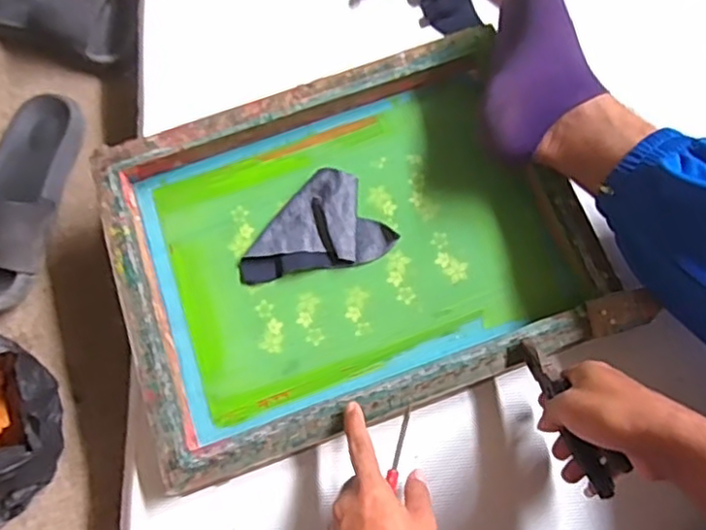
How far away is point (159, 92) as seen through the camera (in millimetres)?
755

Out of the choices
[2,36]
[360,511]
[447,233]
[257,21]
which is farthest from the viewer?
[2,36]

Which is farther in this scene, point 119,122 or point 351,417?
point 119,122

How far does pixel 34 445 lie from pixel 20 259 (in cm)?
24.5

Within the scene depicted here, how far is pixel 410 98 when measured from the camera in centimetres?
71.3

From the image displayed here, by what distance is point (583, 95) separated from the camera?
60.4 centimetres

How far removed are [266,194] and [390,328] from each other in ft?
0.655

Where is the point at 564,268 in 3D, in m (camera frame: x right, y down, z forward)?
(0.207, 0.003, 0.618)

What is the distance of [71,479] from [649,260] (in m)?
0.623

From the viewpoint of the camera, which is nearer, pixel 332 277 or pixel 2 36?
pixel 332 277

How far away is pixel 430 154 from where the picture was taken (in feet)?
2.284

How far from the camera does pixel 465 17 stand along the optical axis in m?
0.742

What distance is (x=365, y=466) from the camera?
1.762 ft

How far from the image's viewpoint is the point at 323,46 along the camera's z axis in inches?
30.12

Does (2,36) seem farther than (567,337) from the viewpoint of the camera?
Yes

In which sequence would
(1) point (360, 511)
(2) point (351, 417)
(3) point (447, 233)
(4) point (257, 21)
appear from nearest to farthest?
(1) point (360, 511) < (2) point (351, 417) < (3) point (447, 233) < (4) point (257, 21)

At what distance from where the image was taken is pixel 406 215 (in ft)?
2.229

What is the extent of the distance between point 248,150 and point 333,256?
155 mm

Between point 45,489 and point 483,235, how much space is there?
0.534 m

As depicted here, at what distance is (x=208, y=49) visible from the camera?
0.770m

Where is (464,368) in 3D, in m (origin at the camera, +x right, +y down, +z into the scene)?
(0.104, 0.096, 0.594)

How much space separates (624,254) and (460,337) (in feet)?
0.569

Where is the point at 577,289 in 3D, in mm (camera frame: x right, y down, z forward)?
(216, 24, 608)
